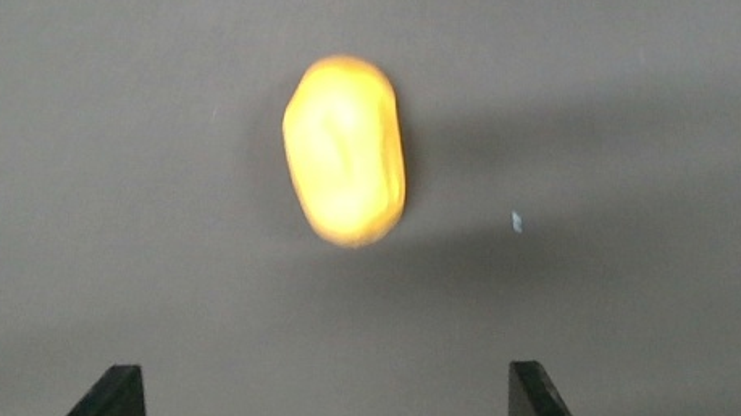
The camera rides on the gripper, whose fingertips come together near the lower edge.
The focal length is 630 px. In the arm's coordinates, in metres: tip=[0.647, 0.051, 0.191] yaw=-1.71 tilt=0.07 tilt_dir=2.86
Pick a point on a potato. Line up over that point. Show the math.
Potato: pixel (344, 174)
Spot straight below the gripper: (353, 225)
Gap right in the picture ≈ -0.001 m
Gap up in the picture ≈ 0.038 m
Picture right, in the arm's axes = (cos(yaw), sin(yaw)) = (cos(-1.71), sin(-1.71)) = (-0.139, -0.990)
Picture up, in the arm's axes = (-sin(yaw), cos(yaw)) = (0.990, -0.139)
Move = gap right * picture right + gap up * picture up = -0.001 * (-0.139, -0.990) + 0.038 * (0.990, -0.139) = (0.038, -0.004) m
Goal = tip + move = (0.647, 0.051) + (0.038, -0.004) = (0.685, 0.047) m
Distance to move = sqrt(0.038^2 + (-0.004)^2) = 0.038 m
Lined up before the move (within 0.02 m)? 0.038 >= 0.02, so no
